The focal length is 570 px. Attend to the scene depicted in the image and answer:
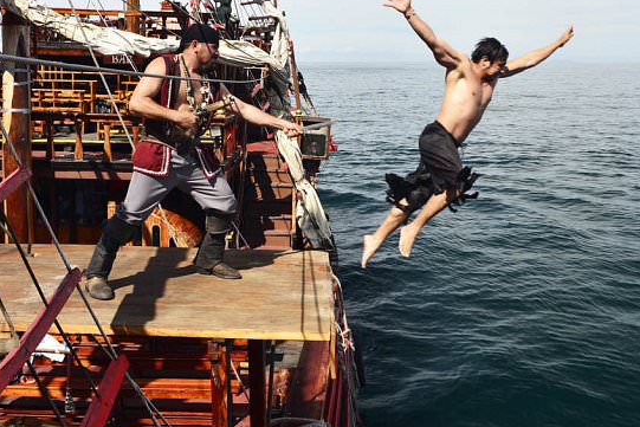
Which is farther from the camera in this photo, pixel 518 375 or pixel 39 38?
pixel 39 38

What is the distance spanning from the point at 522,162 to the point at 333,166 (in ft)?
42.1

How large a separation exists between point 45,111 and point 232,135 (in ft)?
11.3

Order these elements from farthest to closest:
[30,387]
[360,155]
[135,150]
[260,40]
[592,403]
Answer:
1. [360,155]
2. [260,40]
3. [592,403]
4. [30,387]
5. [135,150]

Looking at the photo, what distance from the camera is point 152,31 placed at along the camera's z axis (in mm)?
20819

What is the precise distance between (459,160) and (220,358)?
3.23 m

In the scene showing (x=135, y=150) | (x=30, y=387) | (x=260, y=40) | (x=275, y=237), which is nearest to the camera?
(x=135, y=150)

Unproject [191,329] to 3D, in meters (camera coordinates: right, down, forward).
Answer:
(-0.83, 0.75, 3.87)

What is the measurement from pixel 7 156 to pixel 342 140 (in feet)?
140

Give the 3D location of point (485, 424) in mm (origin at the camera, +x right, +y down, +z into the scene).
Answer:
(3294, 4147, 11150)

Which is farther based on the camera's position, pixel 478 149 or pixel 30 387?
pixel 478 149

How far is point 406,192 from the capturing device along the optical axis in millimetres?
6327

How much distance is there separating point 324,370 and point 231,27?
19.3 m

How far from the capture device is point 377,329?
15.2 metres

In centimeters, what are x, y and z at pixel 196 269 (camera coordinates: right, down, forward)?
(-105, 47, 509)

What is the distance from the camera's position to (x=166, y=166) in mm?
4780

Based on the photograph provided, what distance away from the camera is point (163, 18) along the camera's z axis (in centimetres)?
2135

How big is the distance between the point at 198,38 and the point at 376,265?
622 inches

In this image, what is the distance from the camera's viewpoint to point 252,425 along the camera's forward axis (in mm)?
4833

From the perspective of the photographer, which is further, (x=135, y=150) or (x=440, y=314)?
(x=440, y=314)

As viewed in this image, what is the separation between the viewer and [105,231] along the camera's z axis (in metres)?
4.65

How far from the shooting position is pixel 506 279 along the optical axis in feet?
59.0

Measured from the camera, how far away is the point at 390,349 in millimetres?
14144
